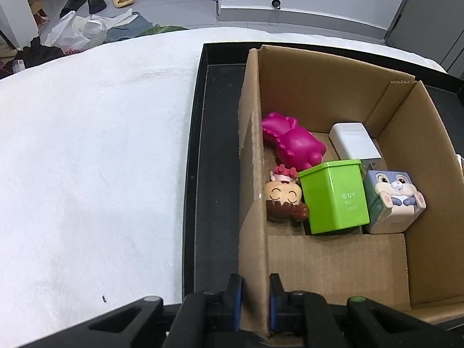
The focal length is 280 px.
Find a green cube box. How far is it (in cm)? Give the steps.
Location: (334, 197)
Opposite edges: (328, 161), (339, 230)
Size in pixels = √((339 - 328)² + (230 - 161)²) = 70 px
Actual size ≈ 5.0 cm
Depth = focal length · actual size / size in pixels = 280 · 5.0 / 70 = 20.0 cm
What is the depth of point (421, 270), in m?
0.204
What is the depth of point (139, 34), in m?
1.003
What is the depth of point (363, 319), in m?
0.075
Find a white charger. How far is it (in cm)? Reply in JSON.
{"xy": [352, 140], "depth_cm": 24.5}
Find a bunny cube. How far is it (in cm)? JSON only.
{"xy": [393, 199], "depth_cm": 20.0}
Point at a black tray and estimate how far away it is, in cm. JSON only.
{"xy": [214, 175], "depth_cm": 25.3}
